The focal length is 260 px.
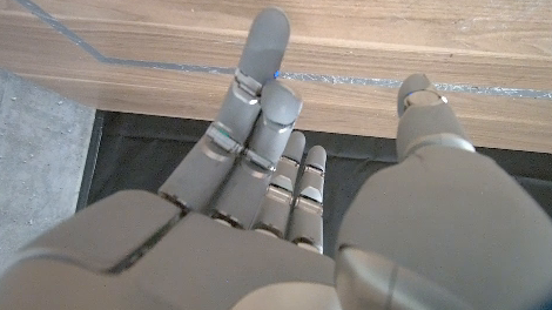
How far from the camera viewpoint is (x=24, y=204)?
526mm

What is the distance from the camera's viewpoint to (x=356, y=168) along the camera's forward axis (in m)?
0.575

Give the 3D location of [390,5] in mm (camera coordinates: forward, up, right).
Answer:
(218, 114, 96)

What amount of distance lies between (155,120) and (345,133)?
447 millimetres

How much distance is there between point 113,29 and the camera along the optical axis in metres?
0.310

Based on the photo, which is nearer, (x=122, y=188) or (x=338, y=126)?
(x=338, y=126)

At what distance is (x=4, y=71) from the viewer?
477 millimetres

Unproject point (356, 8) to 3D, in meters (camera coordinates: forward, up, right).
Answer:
(0.227, 0.116, 0.070)

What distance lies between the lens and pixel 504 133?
0.465 meters

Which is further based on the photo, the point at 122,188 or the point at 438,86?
the point at 122,188

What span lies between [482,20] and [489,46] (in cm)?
4.5

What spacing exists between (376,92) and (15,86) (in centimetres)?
61.9

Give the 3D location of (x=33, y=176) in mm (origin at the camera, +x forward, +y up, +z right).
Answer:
(542, -41, -474)

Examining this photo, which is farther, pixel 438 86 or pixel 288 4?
pixel 438 86

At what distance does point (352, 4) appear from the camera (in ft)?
0.731

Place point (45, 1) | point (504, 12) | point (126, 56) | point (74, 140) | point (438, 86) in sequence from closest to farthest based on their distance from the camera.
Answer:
point (504, 12) < point (45, 1) < point (438, 86) < point (126, 56) < point (74, 140)

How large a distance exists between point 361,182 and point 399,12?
39.2cm

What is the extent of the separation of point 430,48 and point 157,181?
58.0cm

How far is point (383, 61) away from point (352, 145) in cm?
30.6

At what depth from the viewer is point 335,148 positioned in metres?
0.589

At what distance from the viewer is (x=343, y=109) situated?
1.478 feet

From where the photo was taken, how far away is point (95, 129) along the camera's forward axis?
666mm

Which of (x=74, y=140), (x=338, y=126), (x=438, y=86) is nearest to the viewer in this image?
(x=438, y=86)
